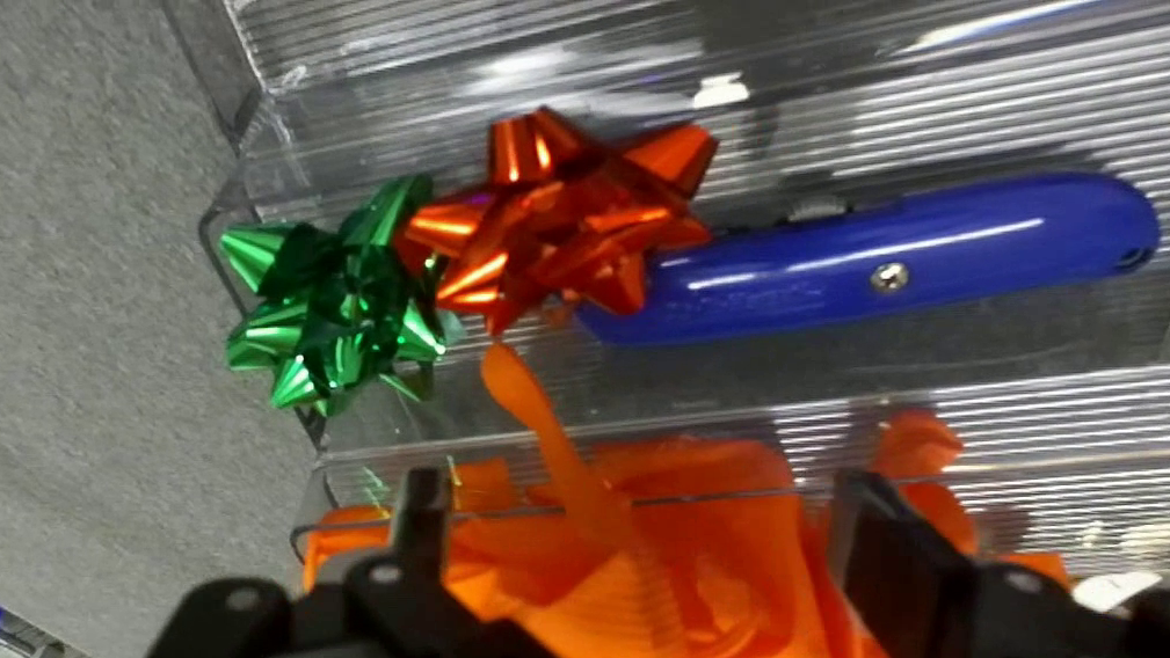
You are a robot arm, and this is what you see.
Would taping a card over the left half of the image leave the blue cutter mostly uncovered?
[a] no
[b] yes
b
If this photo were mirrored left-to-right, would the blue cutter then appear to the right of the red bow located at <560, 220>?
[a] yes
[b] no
b
